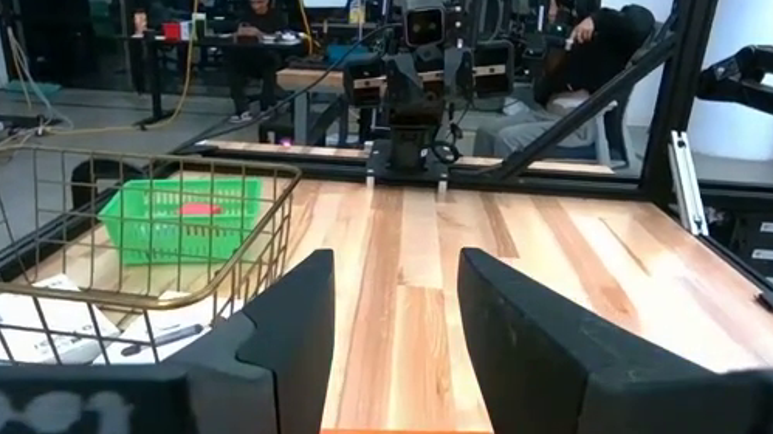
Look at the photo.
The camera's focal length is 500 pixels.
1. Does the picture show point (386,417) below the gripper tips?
Yes.
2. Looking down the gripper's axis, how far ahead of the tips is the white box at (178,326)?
Around 223mm forward.
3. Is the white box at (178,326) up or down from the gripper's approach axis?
Shift down.
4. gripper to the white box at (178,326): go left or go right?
It's left for the white box at (178,326).
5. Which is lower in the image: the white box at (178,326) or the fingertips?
In the image, the white box at (178,326) appears lower than the fingertips.
